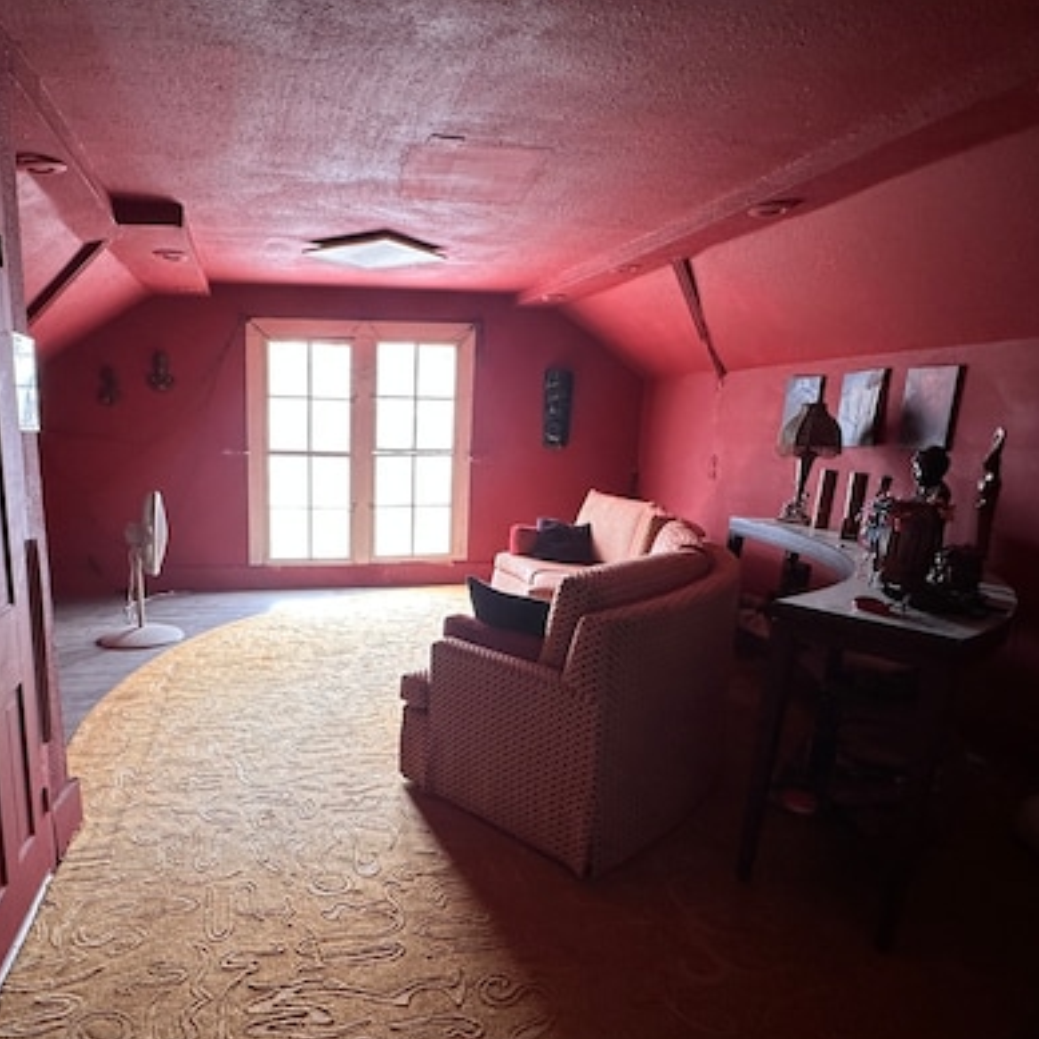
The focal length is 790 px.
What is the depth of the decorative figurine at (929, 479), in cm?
262.1
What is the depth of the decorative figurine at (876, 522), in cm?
286.9
